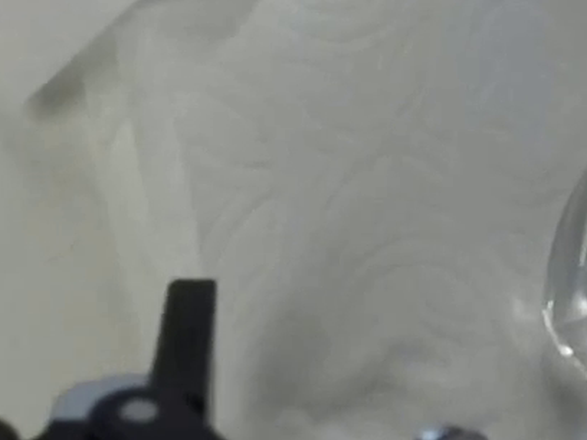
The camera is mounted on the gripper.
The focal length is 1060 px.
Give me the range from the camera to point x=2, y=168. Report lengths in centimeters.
20.6
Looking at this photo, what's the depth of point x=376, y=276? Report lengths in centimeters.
23.2
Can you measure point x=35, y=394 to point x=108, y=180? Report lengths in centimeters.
4.5
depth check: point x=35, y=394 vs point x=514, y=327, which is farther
point x=514, y=327
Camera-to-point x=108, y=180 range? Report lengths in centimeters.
21.4
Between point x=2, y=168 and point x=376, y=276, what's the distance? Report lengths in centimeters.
8.3
